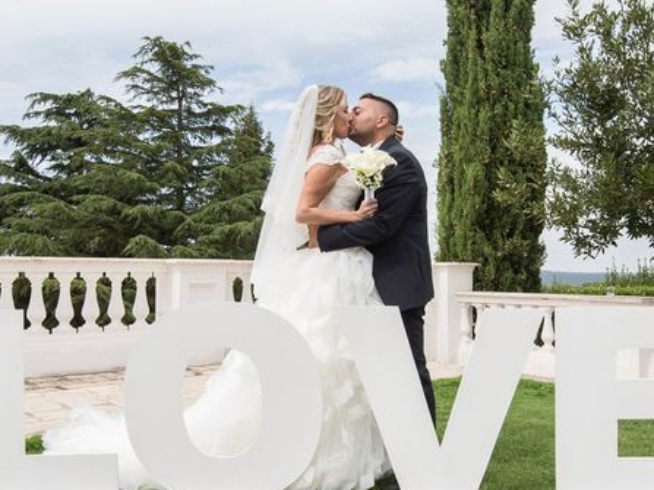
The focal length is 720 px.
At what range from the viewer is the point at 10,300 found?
734 cm

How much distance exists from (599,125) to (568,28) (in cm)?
105

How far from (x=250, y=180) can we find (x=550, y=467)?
598 inches

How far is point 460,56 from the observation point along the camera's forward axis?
392 inches

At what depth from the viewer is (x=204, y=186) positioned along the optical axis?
60.3 ft

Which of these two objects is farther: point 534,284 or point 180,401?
point 534,284

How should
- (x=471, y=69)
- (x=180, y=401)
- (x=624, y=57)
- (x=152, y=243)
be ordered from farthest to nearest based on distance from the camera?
(x=152, y=243)
(x=471, y=69)
(x=624, y=57)
(x=180, y=401)

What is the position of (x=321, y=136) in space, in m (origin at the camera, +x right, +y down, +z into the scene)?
(-0.03, -0.59, 3.90)

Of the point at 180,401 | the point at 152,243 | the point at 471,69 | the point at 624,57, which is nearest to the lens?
the point at 180,401

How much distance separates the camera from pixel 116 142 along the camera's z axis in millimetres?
18243

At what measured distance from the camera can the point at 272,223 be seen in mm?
4002

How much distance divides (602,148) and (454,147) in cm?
267

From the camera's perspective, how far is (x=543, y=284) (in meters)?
10.8

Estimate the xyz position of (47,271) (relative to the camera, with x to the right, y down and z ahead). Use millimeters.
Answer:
(-3078, 289, 8012)

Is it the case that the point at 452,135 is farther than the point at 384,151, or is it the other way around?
the point at 452,135

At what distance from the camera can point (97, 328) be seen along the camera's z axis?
8.44 m

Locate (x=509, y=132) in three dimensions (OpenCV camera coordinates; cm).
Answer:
(227, -140, 891)

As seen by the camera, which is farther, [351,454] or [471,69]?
[471,69]

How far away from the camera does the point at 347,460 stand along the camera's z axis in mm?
3627

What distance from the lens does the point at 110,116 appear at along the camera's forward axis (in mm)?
18212

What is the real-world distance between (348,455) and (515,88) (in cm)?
696

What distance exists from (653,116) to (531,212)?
166 cm

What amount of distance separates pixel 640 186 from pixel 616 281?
4221 millimetres
